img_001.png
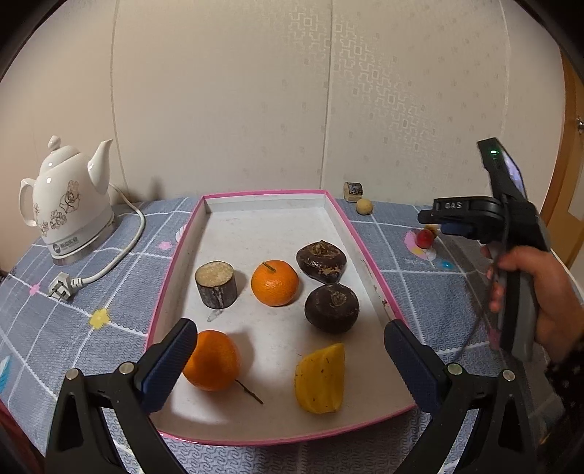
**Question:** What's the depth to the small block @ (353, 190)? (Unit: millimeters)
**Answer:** 349 mm.

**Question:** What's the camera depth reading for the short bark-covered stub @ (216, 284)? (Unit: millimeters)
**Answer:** 175 mm.

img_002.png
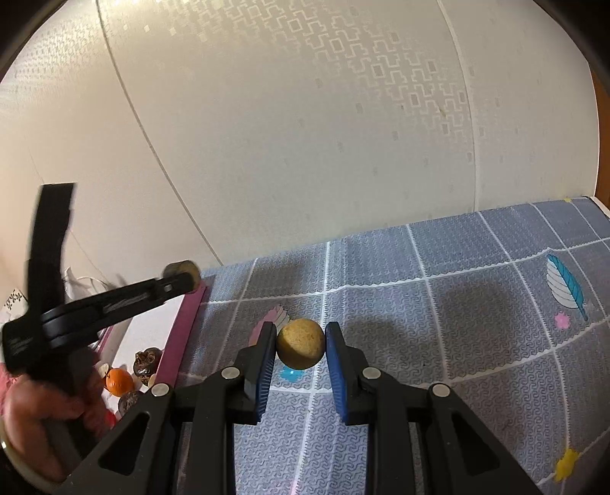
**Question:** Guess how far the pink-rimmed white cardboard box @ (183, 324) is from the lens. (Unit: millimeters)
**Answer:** 256 mm.

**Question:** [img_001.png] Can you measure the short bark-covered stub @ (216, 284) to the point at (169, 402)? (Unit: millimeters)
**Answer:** 103 mm.

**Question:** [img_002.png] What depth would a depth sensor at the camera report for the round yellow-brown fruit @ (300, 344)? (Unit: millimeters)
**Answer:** 108 mm.

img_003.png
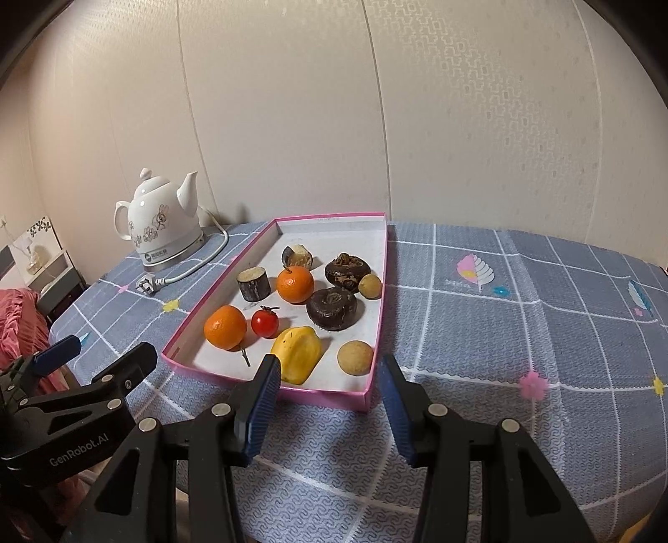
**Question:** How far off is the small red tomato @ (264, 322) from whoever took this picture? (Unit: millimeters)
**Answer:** 228 mm.

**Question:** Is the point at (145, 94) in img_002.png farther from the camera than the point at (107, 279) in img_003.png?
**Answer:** Nope.

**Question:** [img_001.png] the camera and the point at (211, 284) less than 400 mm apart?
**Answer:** Yep.

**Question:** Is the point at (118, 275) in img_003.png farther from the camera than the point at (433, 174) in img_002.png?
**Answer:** Yep.

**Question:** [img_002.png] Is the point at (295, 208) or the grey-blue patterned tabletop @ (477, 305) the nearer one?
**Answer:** The grey-blue patterned tabletop @ (477, 305).

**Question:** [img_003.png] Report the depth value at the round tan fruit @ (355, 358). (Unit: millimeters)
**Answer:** 182 mm.

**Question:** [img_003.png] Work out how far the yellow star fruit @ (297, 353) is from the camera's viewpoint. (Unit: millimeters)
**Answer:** 195 mm.

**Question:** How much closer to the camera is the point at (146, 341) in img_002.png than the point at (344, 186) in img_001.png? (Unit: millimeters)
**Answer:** 96 mm.

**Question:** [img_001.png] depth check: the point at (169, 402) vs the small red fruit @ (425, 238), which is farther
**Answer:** The small red fruit @ (425, 238).

